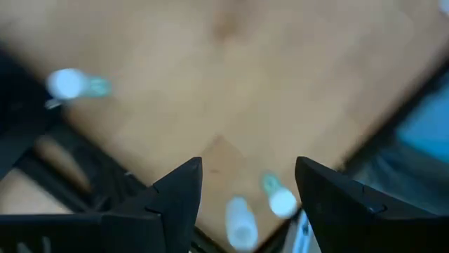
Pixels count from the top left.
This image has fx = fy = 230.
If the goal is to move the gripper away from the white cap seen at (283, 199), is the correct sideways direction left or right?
Left.
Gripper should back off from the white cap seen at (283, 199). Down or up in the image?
Up.
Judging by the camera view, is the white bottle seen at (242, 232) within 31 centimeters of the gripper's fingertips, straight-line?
Yes.
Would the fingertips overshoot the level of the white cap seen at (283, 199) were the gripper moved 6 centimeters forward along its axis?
No.
